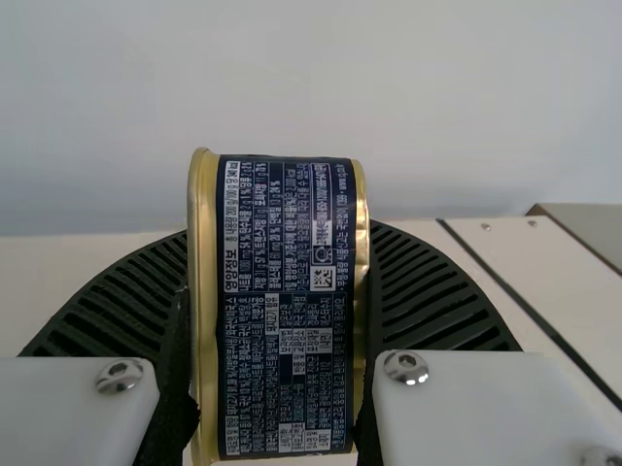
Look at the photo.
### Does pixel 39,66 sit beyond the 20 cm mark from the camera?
Yes

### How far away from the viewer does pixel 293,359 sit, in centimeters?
10.3 cm

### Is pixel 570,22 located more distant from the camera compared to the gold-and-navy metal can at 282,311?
Yes

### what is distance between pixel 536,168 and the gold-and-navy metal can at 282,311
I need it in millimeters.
569 mm

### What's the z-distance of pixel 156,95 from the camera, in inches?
11.9 in

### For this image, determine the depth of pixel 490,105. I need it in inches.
17.0 in

